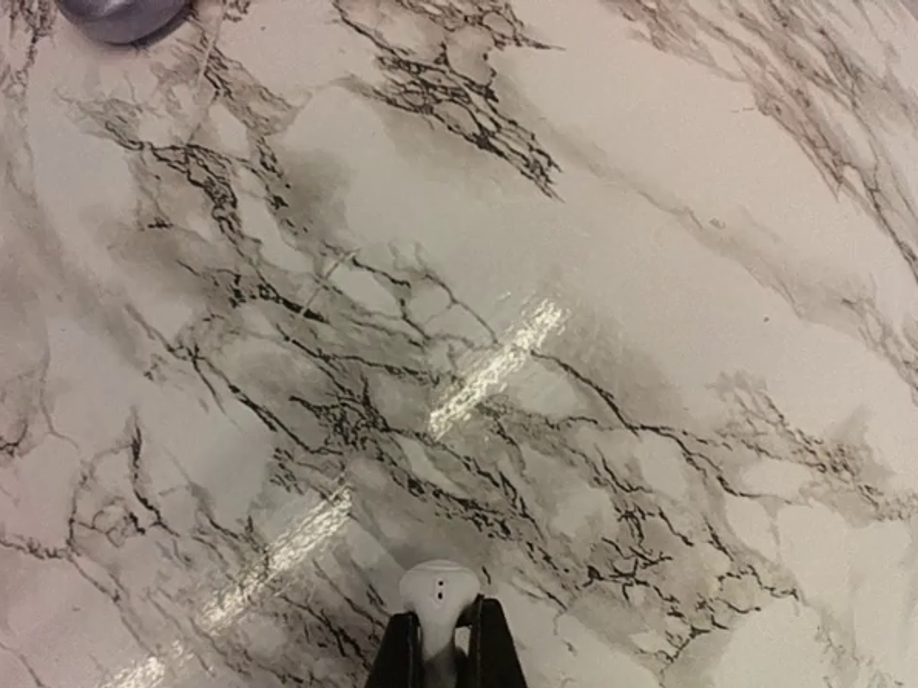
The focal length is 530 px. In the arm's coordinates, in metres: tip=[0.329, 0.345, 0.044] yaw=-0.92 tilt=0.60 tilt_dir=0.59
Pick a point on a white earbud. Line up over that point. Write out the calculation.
White earbud: at (440, 590)
Spot straight below the gripper: (417, 635)
Gap right in the image ≈ 0.004 m
Gap up in the image ≈ 0.010 m
Image right, in the arm's axes = (cos(yaw), sin(yaw)) = (cos(-0.92), sin(-0.92)) = (0.606, -0.796)
Image up, in the arm's axes = (-sin(yaw), cos(yaw)) = (0.796, 0.606)
Move = gap right × image right + gap up × image up = 0.004 × (0.606, -0.796) + 0.010 × (0.796, 0.606) = (0.010, 0.003) m
Target = tip + move = (0.329, 0.345) + (0.010, 0.003) = (0.339, 0.348) m
Length of the move = √(0.010² + 0.003²) = 0.010 m
Already lined up (within 0.02 m)? 0.010 < 0.02, so yes
